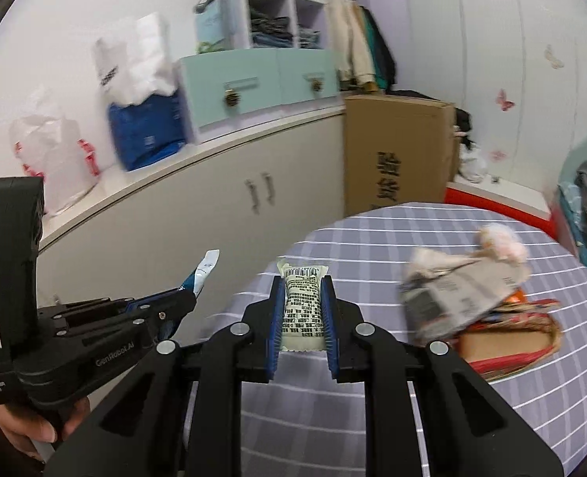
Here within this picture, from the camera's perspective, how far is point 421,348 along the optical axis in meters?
0.068

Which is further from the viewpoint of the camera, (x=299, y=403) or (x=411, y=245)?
(x=411, y=245)

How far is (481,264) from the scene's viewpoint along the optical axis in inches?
7.10

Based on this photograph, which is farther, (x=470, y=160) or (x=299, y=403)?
(x=470, y=160)

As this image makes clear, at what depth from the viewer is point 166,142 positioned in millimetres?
651

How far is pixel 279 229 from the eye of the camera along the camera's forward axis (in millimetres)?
942

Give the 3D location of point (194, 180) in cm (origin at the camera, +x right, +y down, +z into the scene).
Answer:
(-27.3, -15.6, 61.5)

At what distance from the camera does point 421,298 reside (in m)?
0.193

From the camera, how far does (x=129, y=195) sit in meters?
0.491

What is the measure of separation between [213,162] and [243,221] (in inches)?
9.17

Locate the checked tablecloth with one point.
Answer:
(379,255)

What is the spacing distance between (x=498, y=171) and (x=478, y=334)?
4.967ft

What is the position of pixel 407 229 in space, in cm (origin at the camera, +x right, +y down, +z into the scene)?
(16.9, -1.1, 33.0)

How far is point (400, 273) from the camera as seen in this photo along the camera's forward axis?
268 millimetres

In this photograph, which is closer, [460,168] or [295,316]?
[295,316]

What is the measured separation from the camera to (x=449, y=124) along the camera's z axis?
2.487 feet

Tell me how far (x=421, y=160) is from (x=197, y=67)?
864mm

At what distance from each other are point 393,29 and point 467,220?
55.80 inches
